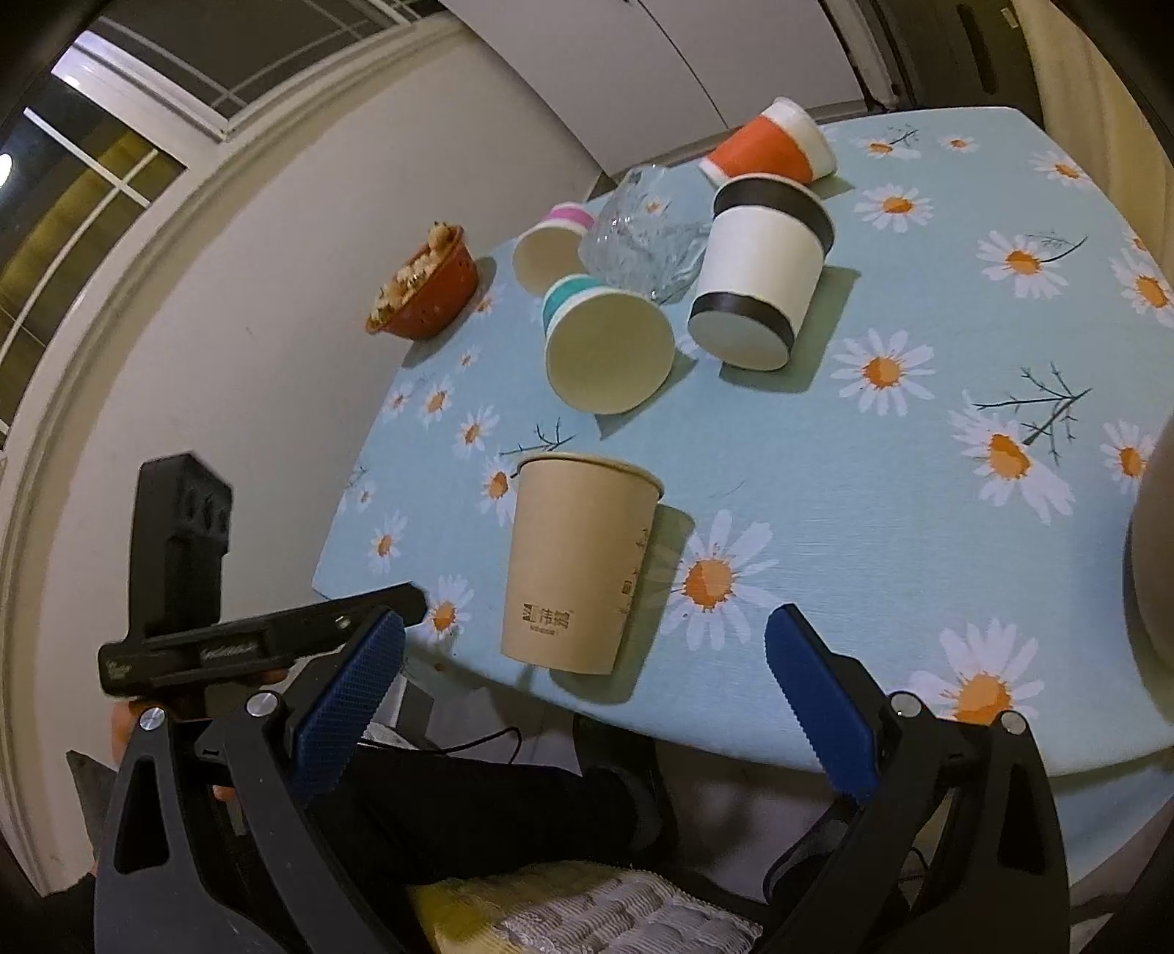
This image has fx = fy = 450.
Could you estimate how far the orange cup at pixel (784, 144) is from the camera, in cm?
22.0
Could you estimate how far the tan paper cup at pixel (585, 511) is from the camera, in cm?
18.0
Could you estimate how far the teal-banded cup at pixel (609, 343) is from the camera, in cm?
23.8
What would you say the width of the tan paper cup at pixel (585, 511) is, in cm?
5.6
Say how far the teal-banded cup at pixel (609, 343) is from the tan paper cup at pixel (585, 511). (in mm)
107
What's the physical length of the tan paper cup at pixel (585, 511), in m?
0.088
